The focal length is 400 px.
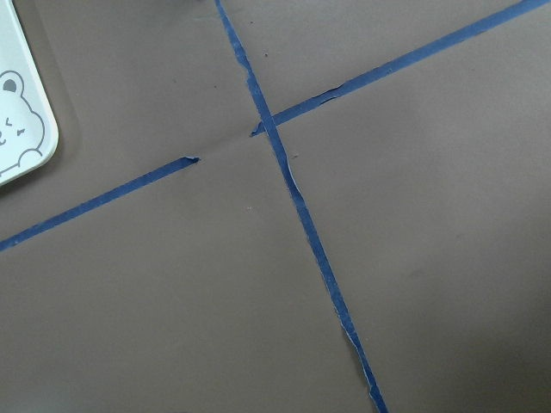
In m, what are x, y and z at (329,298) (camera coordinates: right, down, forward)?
(0.047, 0.084, 0.355)

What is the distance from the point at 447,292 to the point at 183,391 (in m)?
0.26

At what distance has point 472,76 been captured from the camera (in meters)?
0.33

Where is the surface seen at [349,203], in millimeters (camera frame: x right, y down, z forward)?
(64, -1, 349)

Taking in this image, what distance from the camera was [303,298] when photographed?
1.178 feet

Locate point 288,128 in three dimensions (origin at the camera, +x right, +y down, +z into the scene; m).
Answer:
(0.011, -0.069, 0.359)

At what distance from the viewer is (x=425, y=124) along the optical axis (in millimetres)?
336

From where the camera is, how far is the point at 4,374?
42.4 cm

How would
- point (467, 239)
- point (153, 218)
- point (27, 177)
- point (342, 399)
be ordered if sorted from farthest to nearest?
point (27, 177)
point (153, 218)
point (342, 399)
point (467, 239)

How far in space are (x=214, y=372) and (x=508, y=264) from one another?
0.28m

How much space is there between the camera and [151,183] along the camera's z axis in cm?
38.6

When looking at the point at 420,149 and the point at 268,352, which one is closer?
the point at 420,149

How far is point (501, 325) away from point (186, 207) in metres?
0.29

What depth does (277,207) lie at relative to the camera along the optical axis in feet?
1.19

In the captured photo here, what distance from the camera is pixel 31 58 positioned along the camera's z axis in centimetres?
40.6

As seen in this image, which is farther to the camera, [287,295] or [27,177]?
[27,177]

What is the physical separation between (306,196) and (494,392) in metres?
0.23

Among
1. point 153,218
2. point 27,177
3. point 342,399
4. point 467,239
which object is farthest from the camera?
point 27,177

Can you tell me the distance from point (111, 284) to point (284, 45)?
28.4 cm

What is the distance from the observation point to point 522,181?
32.2 centimetres

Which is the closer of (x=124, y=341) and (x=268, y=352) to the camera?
(x=268, y=352)

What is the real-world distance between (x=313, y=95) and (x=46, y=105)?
0.27 m

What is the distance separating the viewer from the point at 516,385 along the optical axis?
326 millimetres
